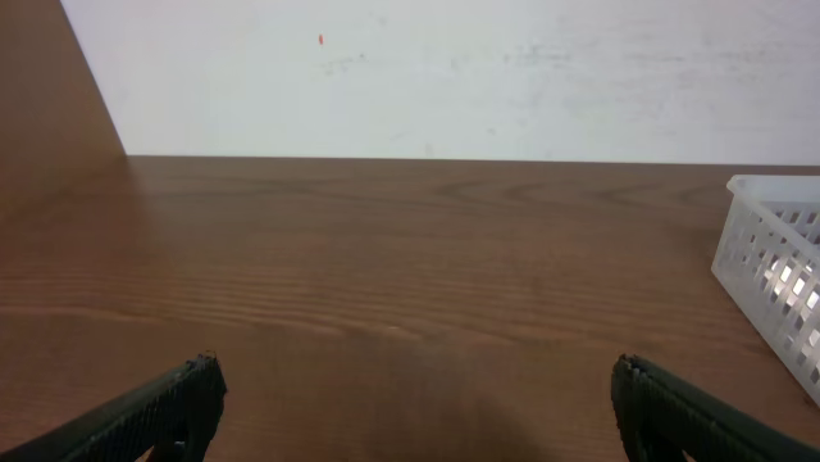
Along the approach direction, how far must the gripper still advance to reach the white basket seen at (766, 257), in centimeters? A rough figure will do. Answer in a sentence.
Along the tool axis, the white basket seen at (766, 257) sits beyond the tool tip by 19 cm.
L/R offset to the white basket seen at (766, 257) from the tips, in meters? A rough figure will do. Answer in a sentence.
The side-to-side move that centers the gripper on the white basket seen at (766, 257) is 0.26 m to the right.
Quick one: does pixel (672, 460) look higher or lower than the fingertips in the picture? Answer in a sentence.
In the picture, pixel (672, 460) appears lower than the fingertips.
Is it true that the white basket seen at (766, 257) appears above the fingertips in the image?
Yes.
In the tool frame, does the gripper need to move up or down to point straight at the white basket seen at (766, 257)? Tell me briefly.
Move down.
